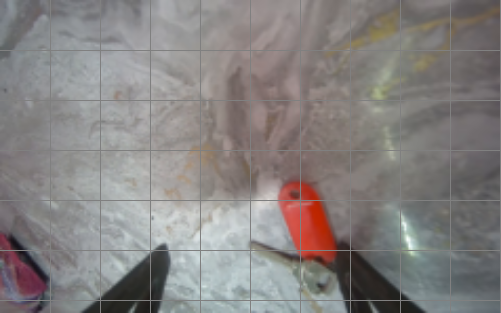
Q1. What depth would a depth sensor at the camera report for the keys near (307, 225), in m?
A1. 0.092 meters

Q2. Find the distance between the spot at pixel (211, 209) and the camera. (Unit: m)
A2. 0.120 meters

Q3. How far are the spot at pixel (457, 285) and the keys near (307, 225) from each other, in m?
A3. 0.069 meters

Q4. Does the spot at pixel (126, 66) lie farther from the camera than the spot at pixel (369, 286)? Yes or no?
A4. yes

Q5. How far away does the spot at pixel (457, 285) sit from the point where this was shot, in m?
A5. 0.081 meters

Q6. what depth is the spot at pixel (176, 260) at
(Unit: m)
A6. 0.153 meters

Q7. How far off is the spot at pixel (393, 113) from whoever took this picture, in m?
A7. 0.070 meters

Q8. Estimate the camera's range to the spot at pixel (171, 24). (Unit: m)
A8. 0.092 meters

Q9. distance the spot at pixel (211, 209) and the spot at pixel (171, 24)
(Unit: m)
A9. 0.104 meters

